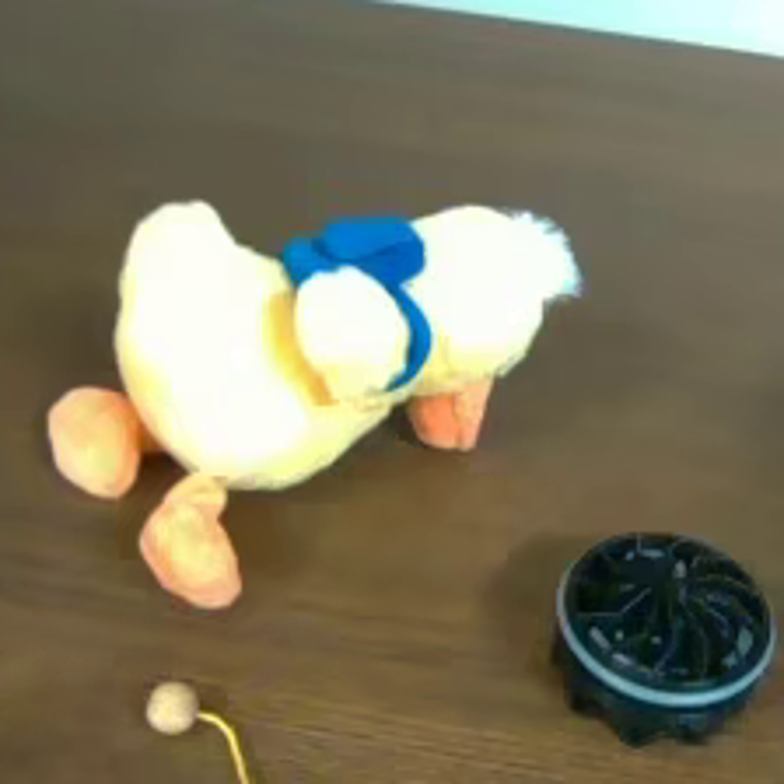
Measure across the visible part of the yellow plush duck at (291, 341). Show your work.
Physical size ≈ 13.5 cm
Endpoints: (79, 481), (492, 211)
Size in pixels = √((492 − 79)² + (481 − 211)²) = 493 px
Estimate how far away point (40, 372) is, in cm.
35.3
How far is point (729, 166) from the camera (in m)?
0.486
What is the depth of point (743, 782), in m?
0.265
